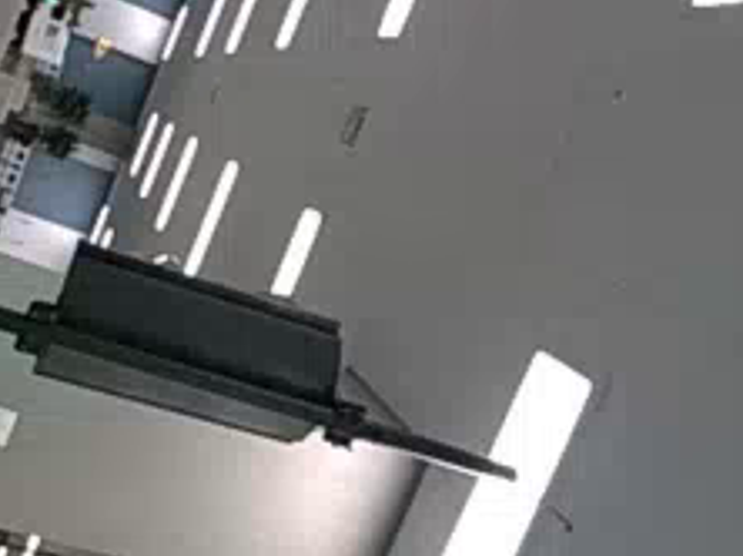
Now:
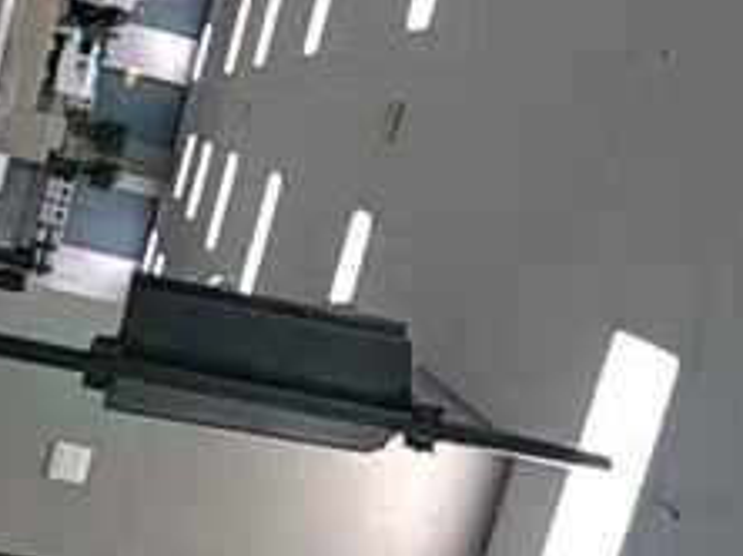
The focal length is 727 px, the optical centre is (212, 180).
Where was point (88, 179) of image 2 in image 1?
[45, 145]
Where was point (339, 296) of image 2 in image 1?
[281, 289]
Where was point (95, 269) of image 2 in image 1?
[41, 236]
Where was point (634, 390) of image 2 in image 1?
[546, 410]
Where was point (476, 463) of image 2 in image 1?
[390, 464]
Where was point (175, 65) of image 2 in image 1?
[147, 42]
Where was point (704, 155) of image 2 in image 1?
[641, 194]
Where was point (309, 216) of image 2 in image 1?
[261, 207]
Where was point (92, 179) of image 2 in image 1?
[49, 146]
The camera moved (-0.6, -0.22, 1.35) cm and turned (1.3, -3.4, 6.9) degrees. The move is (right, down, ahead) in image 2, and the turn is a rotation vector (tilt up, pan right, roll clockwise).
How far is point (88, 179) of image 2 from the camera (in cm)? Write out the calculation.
Same point in image 1: (45, 145)
Lens distortion: small
With the camera's turn undone = (45, 145) rotated by (-1.3, 3.4, -6.9) degrees = (88, 179)
Shift in x = 88 − 88 = 0 px, too small to triangulate
Depth by eye ≈ 938.3 cm
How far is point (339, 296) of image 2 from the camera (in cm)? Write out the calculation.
Same point in image 1: (281, 289)
Lens distortion: small
With the camera's turn undone = (281, 289) rotated by (-1.3, 3.4, -6.9) degrees = (339, 295)
Shift in y = 295 − 296 = -1 px, too small to triangulate
Depth by eye ≈ 446.2 cm
